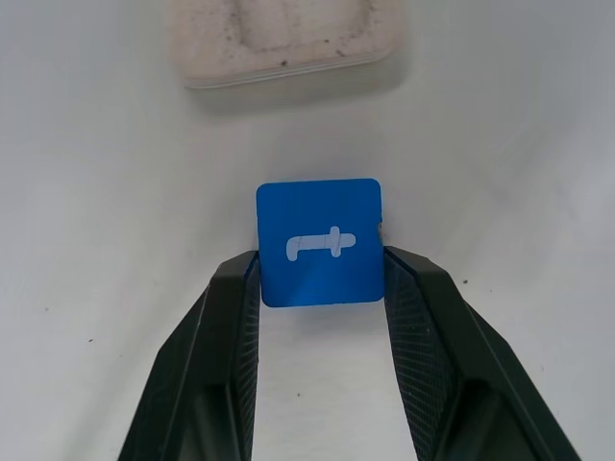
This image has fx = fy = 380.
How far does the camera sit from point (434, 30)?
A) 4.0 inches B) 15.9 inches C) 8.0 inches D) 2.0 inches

A

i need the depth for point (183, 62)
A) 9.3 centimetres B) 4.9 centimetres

A

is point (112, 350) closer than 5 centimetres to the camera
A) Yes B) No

B

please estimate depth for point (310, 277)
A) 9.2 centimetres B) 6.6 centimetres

A

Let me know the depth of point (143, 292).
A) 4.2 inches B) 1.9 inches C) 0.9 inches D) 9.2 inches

A

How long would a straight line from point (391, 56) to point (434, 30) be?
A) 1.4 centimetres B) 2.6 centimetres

A

